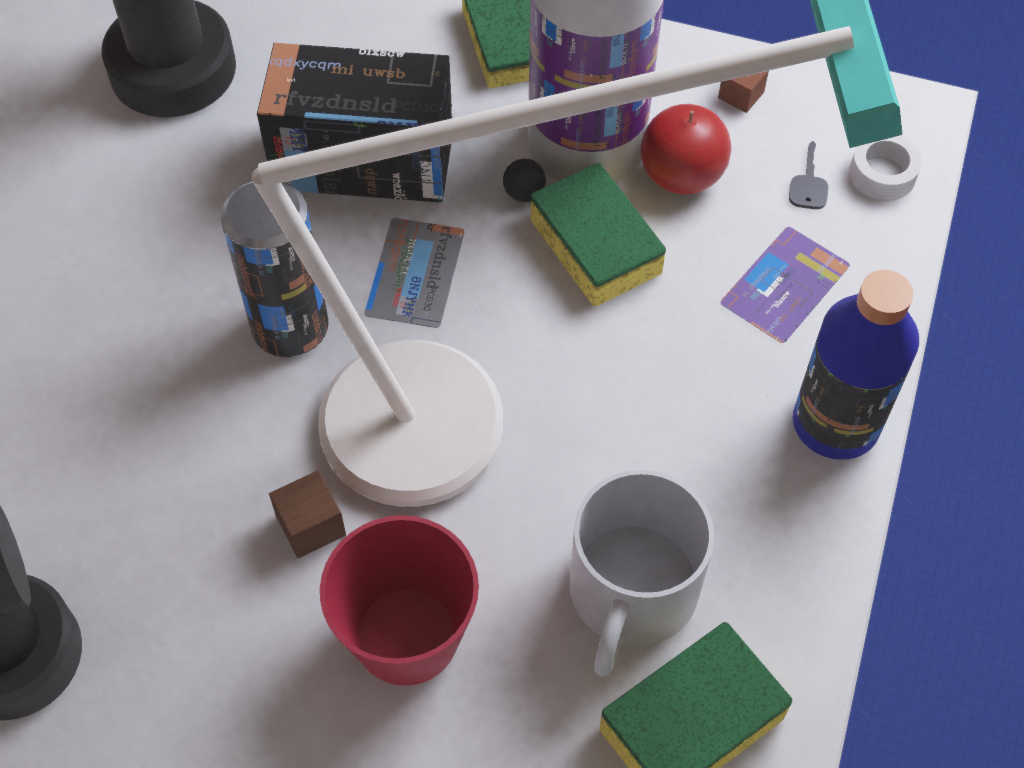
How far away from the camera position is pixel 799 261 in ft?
3.475

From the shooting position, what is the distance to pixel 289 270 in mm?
932

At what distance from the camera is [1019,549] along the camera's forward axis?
168.4cm

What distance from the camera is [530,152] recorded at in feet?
3.640

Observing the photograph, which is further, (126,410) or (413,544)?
(126,410)

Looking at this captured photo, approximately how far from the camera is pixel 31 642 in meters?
0.869

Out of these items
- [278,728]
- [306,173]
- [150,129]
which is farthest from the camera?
[150,129]

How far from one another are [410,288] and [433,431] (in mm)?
126

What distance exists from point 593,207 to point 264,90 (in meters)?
0.241

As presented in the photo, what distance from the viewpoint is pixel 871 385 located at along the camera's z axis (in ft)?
2.944

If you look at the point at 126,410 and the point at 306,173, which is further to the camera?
the point at 126,410

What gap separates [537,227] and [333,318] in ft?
0.525

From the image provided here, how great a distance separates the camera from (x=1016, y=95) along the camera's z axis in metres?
2.024

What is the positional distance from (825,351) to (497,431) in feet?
0.710

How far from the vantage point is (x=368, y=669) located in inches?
34.95

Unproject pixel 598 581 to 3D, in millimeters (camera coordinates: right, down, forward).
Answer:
(49, 113, 855)

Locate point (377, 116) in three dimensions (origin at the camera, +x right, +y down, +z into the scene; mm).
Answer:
(-91, -182, 1017)
